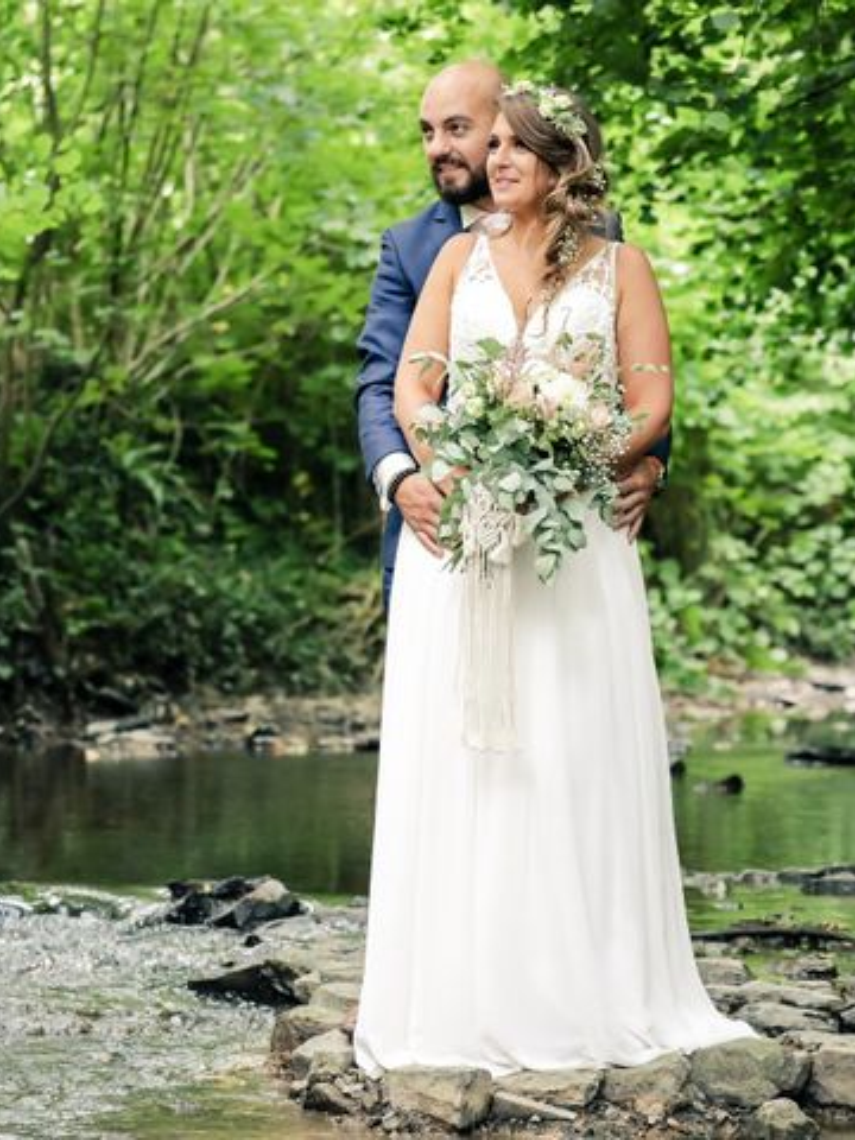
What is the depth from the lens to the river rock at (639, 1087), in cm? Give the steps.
Edge pixels: (601, 1084), (688, 1084)
Physical span across the line of sight ≈ 21.0 cm
Span in the image = 688 − 601 = 87 px
Focal length ≈ 2210 px
Distance = focal length × physical span ÷ span in the image = 2210 × 21.0 ÷ 87 = 533.4 cm
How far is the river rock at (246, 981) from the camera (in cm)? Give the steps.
Edge pixels: (186, 983), (300, 1000)
Physical span across the line of sight ≈ 38.2 cm
Span in the image = √((300 − 186)² + (1000 − 983)²) = 115 px
Distance = focal length × physical span ÷ span in the image = 2210 × 38.2 ÷ 115 = 734.1 cm
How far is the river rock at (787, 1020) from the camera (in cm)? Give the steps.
Edge pixels: (740, 1010), (837, 1031)
Physical span across the line of sight ≈ 27.8 cm
Span in the image = √((837 − 740)² + (1031 − 1010)²) = 99 px
Distance = focal length × physical span ÷ span in the image = 2210 × 27.8 ÷ 99 = 620.6 cm
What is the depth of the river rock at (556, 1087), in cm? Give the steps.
Edge pixels: (498, 1088), (601, 1085)
Physical span across the line of sight ≈ 24.8 cm
Span in the image = √((601 − 498)² + (1088 − 1085)²) = 103 px
Distance = focal length × physical span ÷ span in the image = 2210 × 24.8 ÷ 103 = 532.1 cm
